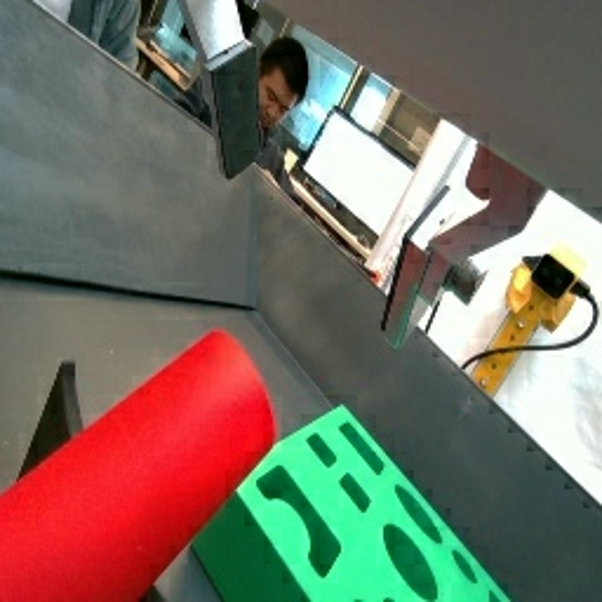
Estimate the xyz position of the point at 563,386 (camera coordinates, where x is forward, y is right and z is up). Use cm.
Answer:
(51.8, 38.4, -9.2)

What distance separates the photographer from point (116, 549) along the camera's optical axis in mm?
113

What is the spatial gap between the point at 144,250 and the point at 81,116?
122mm

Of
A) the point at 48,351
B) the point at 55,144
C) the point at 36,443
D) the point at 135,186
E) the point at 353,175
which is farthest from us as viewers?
the point at 353,175

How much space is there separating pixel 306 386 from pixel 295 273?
14.9cm

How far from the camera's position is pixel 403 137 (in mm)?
4136

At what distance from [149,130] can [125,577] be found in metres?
0.437

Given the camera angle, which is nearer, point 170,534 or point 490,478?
point 170,534

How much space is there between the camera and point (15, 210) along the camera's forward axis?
0.314m

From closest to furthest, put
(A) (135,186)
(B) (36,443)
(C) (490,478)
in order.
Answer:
(B) (36,443), (A) (135,186), (C) (490,478)

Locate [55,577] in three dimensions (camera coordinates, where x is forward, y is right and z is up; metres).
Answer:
(0.103, -0.068, -0.059)

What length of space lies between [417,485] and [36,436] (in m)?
0.454

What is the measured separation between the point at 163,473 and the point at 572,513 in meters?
0.506

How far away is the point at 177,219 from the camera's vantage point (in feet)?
1.596

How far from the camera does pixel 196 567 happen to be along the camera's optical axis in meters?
0.236

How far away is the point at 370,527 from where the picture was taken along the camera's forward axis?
29.2 cm

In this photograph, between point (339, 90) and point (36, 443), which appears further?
point (339, 90)

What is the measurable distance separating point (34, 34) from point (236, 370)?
1.214ft

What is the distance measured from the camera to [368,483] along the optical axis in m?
0.340

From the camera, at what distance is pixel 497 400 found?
1.758 ft

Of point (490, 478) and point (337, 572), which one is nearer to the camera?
point (337, 572)

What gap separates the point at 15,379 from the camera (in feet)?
0.810

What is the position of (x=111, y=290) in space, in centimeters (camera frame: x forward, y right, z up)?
(39.4, -19.7, 0.8)
